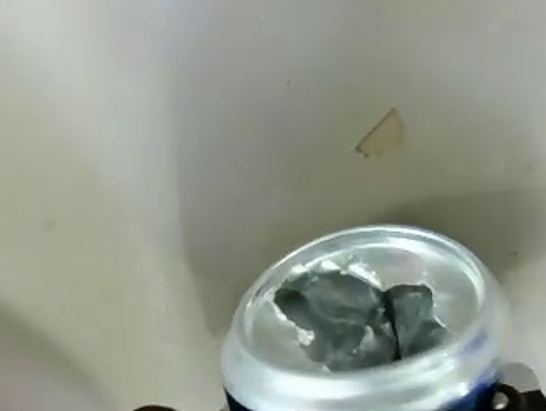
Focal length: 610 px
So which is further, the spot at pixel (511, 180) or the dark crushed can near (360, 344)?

the spot at pixel (511, 180)

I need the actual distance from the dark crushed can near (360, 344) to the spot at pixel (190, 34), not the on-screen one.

0.069 m

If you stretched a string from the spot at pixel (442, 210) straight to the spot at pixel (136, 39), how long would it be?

0.077 m

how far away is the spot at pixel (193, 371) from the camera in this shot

0.158 m

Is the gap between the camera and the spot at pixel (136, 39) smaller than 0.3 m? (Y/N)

Y

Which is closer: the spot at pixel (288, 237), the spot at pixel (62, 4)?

the spot at pixel (62, 4)

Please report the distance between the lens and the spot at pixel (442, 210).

0.135 m

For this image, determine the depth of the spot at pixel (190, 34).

0.120 m

